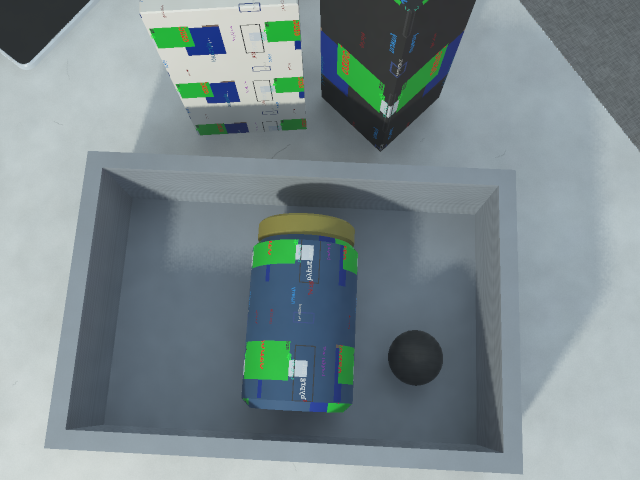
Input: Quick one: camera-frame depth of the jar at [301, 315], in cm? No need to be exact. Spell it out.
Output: Forty-one centimetres
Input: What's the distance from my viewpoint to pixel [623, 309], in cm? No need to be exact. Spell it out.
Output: Forty-nine centimetres
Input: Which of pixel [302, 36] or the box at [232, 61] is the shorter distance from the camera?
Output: The box at [232, 61]
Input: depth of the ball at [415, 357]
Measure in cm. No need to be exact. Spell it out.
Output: Forty-four centimetres
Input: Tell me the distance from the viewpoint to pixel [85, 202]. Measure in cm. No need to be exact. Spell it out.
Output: Forty-four centimetres
